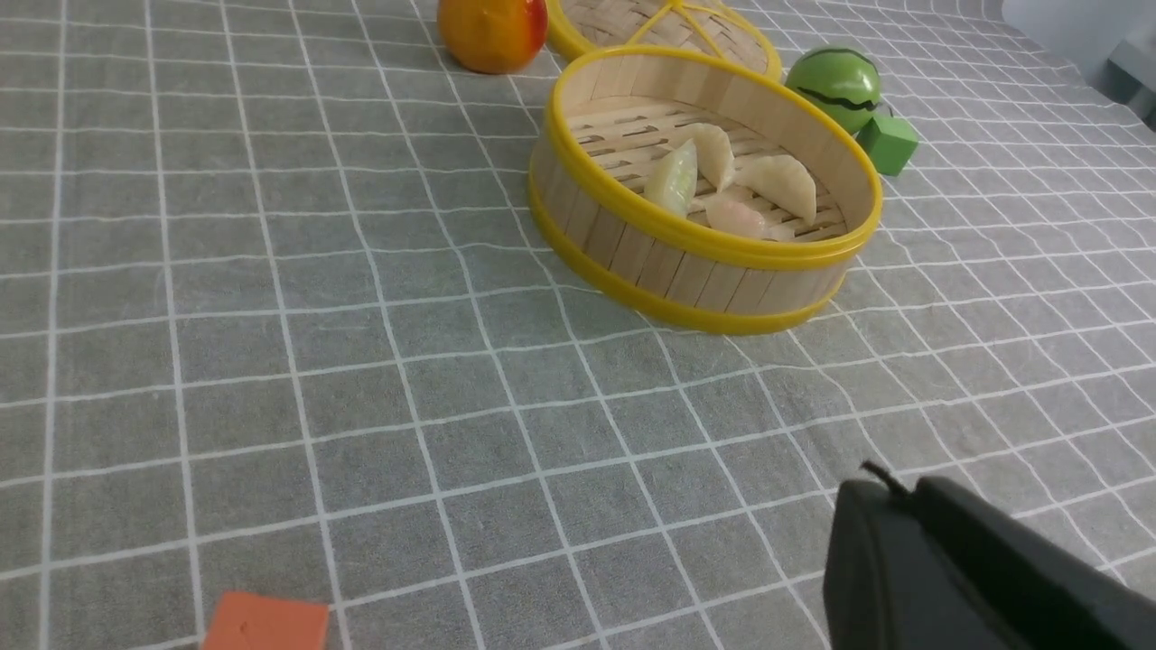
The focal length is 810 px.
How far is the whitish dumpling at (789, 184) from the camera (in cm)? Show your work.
Actual size ≈ 5.0 cm
Endpoints: (752, 163), (816, 200)
Size in the image = sqrt((816 - 752)^2 + (200 - 163)^2) = 74 px
Distance from the camera = focal length * actual size / size in the image = 810 * 5.0 / 74 = 54.7 cm
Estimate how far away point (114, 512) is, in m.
0.319
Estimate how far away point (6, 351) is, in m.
0.356
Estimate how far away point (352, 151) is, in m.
0.528
